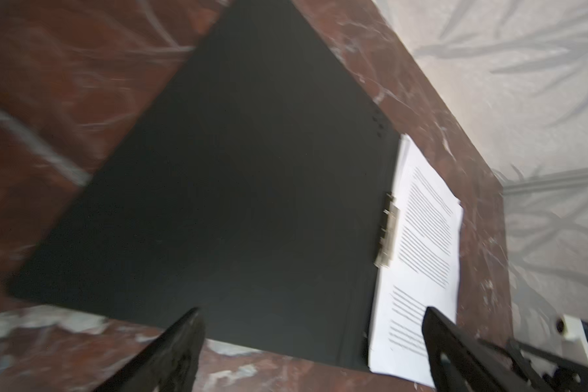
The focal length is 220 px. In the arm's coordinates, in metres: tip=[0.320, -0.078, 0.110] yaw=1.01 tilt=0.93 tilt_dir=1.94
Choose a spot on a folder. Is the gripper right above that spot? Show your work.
Folder: pixel (237, 188)
Where the gripper would land: (230, 291)
Gap right in the image ≈ 0.000 m
Gap up in the image ≈ 0.074 m
Image right, in the arm's axes = (cos(yaw), sin(yaw)) = (cos(1.01), sin(1.01)) = (0.532, 0.847)
Image up, in the arm's axes = (-sin(yaw), cos(yaw)) = (-0.847, 0.532)
Move = gap right × image right + gap up × image up = 0.000 × (0.532, 0.847) + 0.074 × (-0.847, 0.532) = (-0.063, 0.039) m
New position = tip + move = (0.320, -0.078) + (-0.063, 0.039) = (0.257, -0.039) m
Distance to move = √((-0.063)² + 0.039²) = 0.074 m
Lined up (within 0.02 m)? 0.074 ≥ 0.02, so no
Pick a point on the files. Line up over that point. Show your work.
Files: pixel (421, 257)
Where the gripper would land: (230, 291)
Gap right in the image ≈ 0.296 m
Gap up in the image ≈ 0.015 m
Image right, in the arm's axes = (cos(yaw), sin(yaw)) = (cos(1.01), sin(1.01)) = (0.532, 0.847)
Image up, in the arm's axes = (-sin(yaw), cos(yaw)) = (-0.847, 0.532)
Move = gap right × image right + gap up × image up = 0.296 × (0.532, 0.847) + 0.015 × (-0.847, 0.532) = (0.145, 0.259) m
New position = tip + move = (0.320, -0.078) + (0.145, 0.259) = (0.465, 0.181) m
Distance to move = √(0.145² + 0.259²) = 0.297 m
Lined up to begin with (within 0.02 m)? 0.297 ≥ 0.02, so no
